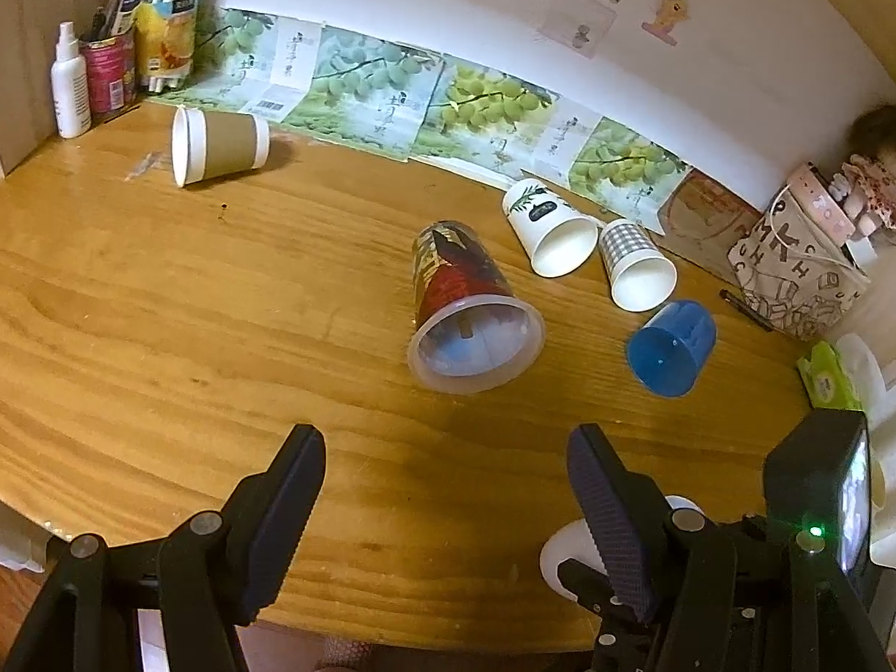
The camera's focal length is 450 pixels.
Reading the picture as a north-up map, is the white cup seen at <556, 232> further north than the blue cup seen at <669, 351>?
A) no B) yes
B) yes

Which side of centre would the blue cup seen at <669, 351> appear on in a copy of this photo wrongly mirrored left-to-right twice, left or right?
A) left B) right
B) right

